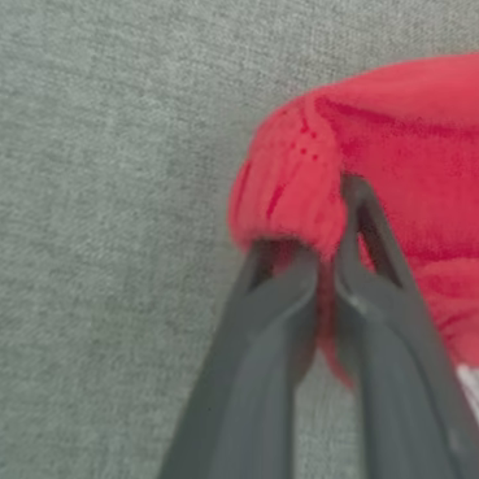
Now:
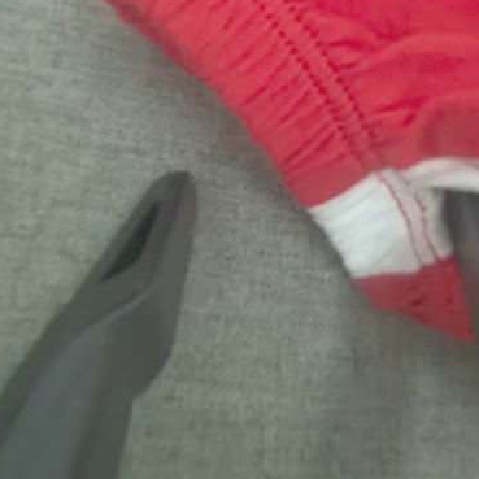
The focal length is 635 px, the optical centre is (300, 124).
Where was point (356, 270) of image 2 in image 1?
hidden
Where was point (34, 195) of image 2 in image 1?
[150, 279]
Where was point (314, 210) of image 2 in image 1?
hidden
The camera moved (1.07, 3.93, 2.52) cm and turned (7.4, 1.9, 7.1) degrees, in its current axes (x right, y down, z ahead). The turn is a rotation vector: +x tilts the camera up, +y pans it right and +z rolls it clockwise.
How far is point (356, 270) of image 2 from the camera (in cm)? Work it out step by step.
Match in image 1: hidden, so can't triangulate
Estimated depth ≈ 10.0 cm
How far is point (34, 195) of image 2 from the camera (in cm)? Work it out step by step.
Match in image 1: (150, 279)
Lens distortion: small
With the camera's turn undone = (150, 279) rotated by (-7.4, -1.9, -7.1) degrees = (147, 391)
Shift in y = 391 − 195 = 196 px
Pixels from centre = 391 − 124 = 267 px
Depth = (focal length × move down − pixels from centre × move ahead) ÷ shift = (635 × 3.93 − 267 × 2.52) ÷ 196 = (2495.55 − 672.84) ÷ 196 = 1822.71 ÷ 196 = 9.3 cm
